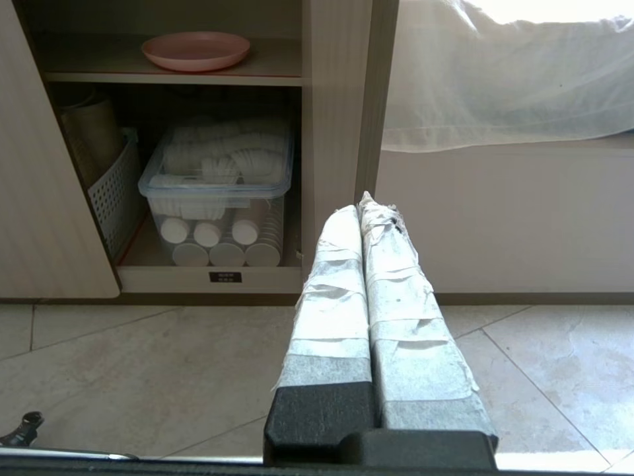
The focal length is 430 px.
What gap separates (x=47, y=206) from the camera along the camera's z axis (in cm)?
79.0

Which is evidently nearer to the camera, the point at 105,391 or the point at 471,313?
the point at 105,391

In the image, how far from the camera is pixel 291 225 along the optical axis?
39.25 inches

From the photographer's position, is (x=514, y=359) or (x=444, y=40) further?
(x=514, y=359)

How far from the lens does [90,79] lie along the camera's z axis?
763 millimetres

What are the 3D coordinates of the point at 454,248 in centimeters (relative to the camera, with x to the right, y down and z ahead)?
(29.1, 2.4, 89.1)

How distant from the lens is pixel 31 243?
2.782 feet

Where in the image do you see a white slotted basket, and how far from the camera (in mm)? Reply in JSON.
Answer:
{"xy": [116, 195], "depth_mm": 971}

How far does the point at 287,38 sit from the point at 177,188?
0.437m

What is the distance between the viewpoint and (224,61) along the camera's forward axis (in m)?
0.763

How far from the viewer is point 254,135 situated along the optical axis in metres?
1.036

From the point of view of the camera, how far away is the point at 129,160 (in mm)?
1029

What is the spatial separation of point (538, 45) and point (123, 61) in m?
0.742

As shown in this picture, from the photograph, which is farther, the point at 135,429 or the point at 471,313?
the point at 471,313

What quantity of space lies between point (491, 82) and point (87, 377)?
0.942 metres

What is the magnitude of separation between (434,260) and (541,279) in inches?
10.51

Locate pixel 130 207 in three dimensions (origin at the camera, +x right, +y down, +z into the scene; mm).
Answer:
(-456, -74, 1047)

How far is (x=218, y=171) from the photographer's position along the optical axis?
2.998ft
